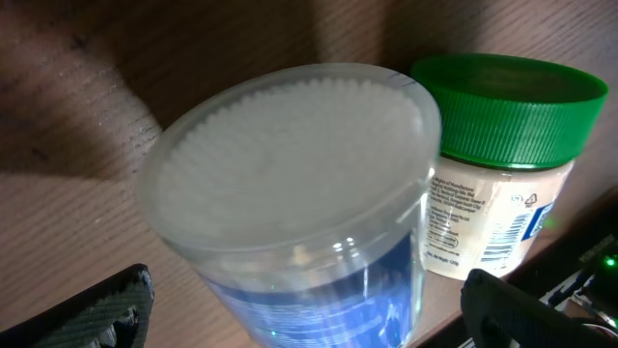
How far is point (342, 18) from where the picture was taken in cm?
11.8

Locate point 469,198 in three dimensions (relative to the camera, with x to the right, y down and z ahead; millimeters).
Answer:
(56, 9, 111)

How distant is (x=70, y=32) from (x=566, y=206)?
1.242ft

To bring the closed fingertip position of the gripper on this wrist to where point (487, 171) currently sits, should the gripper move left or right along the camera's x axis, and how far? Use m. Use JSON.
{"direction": "right", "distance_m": 0.060}

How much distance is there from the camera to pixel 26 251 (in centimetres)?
11.3

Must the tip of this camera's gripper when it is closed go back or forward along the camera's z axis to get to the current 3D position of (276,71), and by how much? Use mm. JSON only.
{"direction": "forward", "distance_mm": 22}

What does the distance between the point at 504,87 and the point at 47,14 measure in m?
0.139

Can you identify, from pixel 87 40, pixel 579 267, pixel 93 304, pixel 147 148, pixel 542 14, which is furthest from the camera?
pixel 579 267

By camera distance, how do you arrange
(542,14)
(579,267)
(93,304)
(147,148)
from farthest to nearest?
(579,267) > (542,14) > (147,148) > (93,304)

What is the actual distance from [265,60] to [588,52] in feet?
0.666

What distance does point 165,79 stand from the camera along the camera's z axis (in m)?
0.104

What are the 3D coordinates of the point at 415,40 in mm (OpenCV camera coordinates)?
(45, -58, 135)

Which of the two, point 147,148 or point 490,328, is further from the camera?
point 147,148

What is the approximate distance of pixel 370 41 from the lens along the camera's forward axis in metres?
0.127

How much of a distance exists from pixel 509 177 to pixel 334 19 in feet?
0.272

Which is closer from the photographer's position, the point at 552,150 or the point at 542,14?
the point at 552,150

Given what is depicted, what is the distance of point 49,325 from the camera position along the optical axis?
60 mm

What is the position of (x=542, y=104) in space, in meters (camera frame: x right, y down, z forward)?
(0.068, -0.021, 0.092)

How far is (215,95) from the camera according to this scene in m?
0.110

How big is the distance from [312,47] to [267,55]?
0.058 feet

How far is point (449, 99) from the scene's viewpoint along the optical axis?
0.102 metres

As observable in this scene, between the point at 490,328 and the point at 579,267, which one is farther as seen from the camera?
the point at 579,267

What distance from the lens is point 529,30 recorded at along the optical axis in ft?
0.524

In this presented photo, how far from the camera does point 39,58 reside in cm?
8.8

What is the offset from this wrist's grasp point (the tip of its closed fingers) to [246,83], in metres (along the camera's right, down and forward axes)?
(-0.022, -0.065, 0.014)

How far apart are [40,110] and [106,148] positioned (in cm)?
2.0

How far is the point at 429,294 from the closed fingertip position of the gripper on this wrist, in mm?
213
